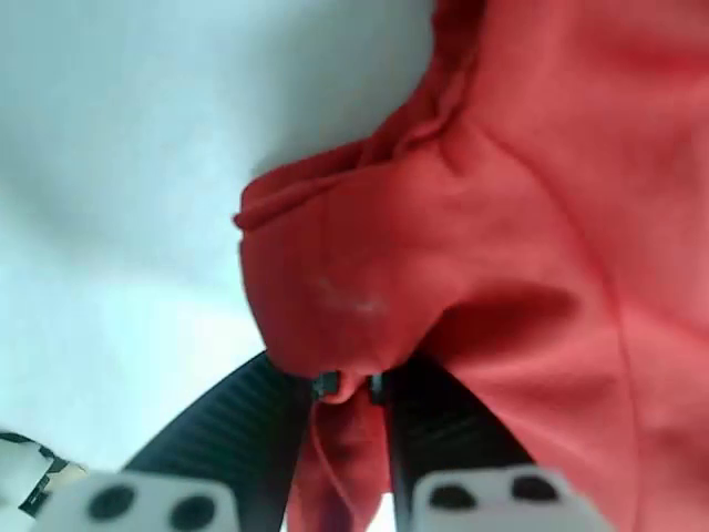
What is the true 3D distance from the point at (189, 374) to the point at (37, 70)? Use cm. 7 cm
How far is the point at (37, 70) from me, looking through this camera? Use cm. 9 cm
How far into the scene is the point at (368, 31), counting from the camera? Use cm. 8 cm
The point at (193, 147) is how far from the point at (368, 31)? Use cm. 4 cm
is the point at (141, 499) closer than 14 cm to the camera yes
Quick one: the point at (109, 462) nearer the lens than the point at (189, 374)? no
